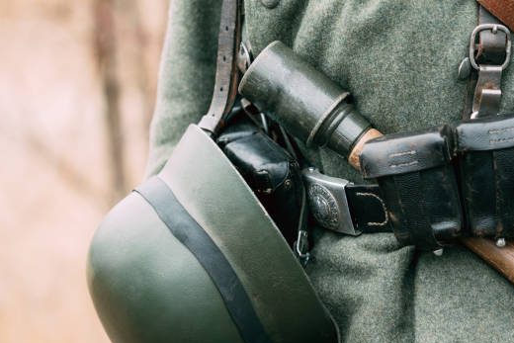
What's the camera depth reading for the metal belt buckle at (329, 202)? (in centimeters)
Close to 65.0 centimeters.
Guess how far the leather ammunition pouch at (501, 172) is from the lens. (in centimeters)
Around 57.1 centimeters.
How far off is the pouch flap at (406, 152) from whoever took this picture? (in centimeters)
Approximately 57.2 centimeters.
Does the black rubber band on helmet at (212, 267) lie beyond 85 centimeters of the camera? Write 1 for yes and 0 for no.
0
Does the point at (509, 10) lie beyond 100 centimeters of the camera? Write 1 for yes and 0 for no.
0
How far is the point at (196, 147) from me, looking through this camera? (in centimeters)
That's 63.2 centimeters.
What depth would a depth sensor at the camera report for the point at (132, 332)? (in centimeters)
Depth: 61.9 centimeters.
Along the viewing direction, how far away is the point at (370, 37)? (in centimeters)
61.1 centimeters or so.
